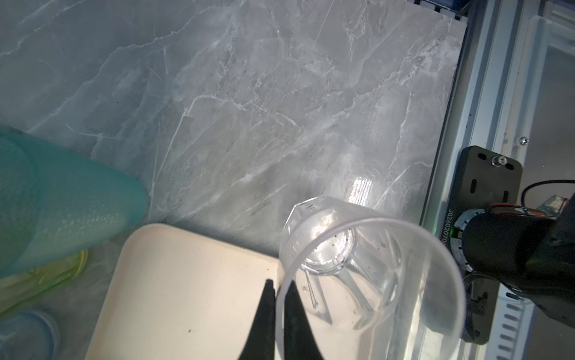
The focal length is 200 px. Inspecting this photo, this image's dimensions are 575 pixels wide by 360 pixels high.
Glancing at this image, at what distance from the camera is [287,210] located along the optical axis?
227 millimetres

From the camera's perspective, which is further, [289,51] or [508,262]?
[289,51]

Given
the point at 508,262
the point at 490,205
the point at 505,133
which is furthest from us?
the point at 505,133

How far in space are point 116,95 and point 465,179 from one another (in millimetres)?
407

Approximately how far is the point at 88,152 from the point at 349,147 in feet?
0.962

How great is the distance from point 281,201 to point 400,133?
0.161 meters

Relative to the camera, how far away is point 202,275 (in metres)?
0.214

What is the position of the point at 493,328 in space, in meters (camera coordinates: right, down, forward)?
(0.243, 0.161, 0.229)

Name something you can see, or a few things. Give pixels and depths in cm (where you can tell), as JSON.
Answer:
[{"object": "tray", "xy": [186, 280], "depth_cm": 21.3}, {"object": "clear glass", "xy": [358, 265]}]

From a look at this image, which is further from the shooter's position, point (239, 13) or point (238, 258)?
point (239, 13)

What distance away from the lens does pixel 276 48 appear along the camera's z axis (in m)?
0.242

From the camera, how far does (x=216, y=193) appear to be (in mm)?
225

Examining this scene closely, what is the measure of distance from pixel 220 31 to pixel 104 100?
0.494 feet

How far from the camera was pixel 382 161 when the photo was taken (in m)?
0.237

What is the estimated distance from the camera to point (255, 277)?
21.7 centimetres

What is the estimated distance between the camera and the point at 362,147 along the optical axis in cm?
23.7

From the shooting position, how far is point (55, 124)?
222mm

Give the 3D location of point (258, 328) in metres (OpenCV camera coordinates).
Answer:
(-0.007, 0.047, 0.067)
